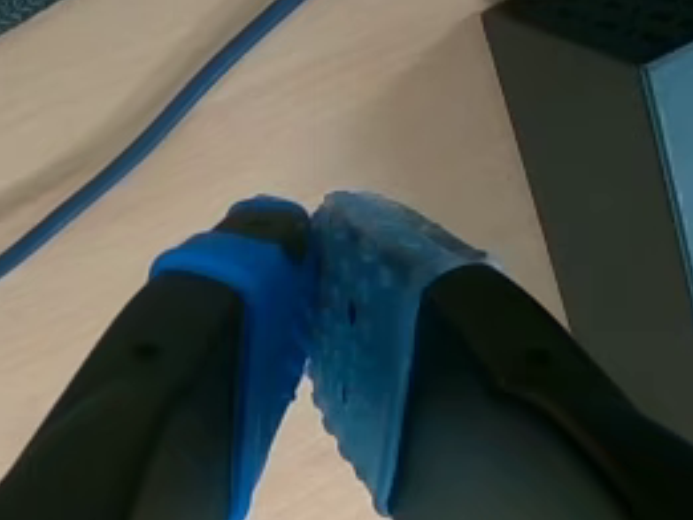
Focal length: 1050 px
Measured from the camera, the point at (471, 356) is 9.4 centimeters away.
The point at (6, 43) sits 25.4 centimeters from the camera.
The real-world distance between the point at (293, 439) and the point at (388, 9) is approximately 13.4 centimeters.
